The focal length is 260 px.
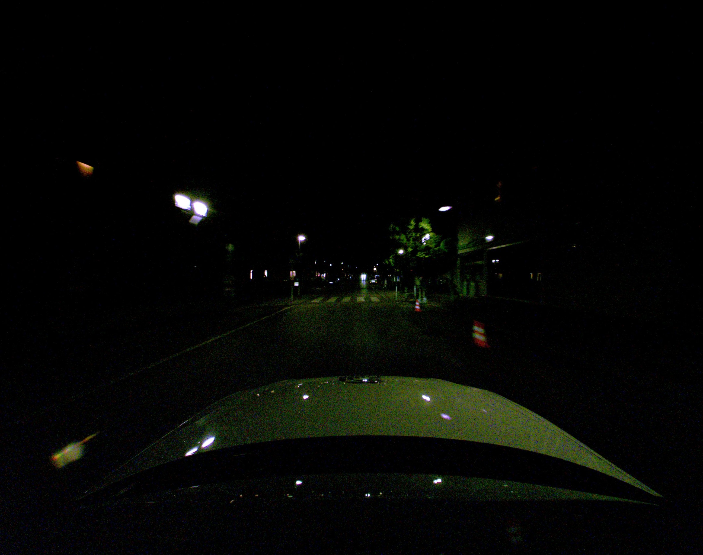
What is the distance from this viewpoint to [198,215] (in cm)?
1059

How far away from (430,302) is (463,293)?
5065 mm

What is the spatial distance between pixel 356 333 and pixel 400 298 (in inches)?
449

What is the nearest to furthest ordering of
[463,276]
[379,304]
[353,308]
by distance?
[353,308] → [379,304] → [463,276]

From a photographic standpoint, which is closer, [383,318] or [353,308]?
[383,318]

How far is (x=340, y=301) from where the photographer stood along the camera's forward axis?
17.6m

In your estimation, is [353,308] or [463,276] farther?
[463,276]

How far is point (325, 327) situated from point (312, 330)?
0.56 metres

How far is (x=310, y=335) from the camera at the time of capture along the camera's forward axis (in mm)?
7059

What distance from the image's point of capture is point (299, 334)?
23.8ft

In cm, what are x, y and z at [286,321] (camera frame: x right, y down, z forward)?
(-251, 162, 944)

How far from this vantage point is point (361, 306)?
1385 centimetres

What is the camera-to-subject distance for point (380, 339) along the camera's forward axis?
6.61m

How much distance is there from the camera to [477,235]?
16.3m

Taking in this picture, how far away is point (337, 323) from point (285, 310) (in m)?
4.71

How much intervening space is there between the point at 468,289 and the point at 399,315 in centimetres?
1078

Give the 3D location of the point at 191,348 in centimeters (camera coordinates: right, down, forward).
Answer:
(-368, 160, 585)

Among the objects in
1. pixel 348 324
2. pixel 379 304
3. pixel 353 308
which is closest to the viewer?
pixel 348 324

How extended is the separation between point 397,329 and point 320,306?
703 centimetres

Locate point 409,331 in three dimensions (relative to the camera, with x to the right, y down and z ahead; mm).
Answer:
(1490, 1559, 7420)

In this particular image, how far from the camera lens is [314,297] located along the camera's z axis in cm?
2080

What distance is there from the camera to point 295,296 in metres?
22.2

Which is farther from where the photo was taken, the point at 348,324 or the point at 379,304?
the point at 379,304
